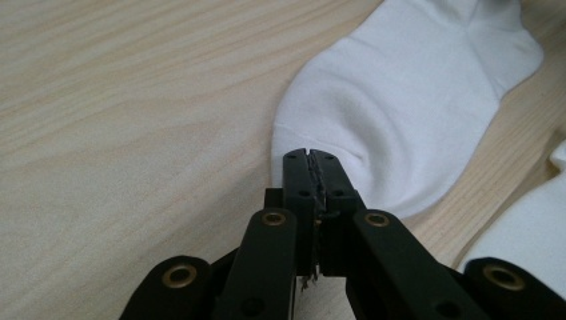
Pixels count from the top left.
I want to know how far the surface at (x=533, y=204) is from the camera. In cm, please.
12.7

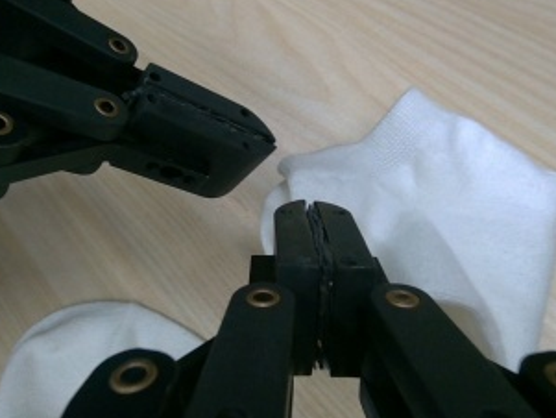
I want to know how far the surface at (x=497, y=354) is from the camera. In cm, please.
9.8

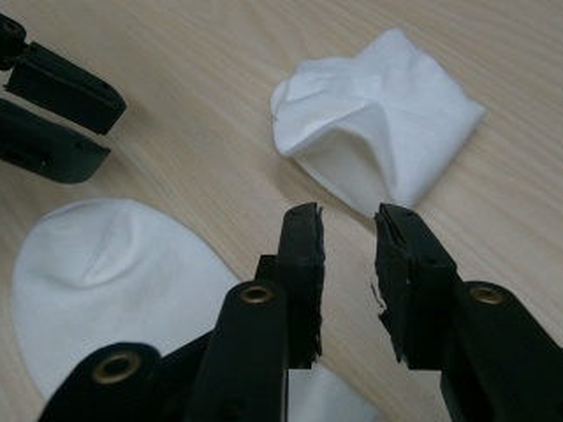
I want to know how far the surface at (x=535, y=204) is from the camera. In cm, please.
17.4

